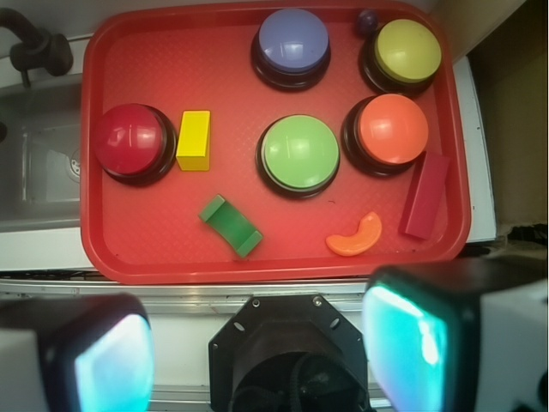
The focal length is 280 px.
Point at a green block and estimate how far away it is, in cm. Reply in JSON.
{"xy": [230, 225], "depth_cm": 27.3}
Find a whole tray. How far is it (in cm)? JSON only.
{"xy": [171, 69], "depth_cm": 30.3}
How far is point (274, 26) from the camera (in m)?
0.275
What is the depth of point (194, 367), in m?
0.280
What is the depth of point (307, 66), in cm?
27.6
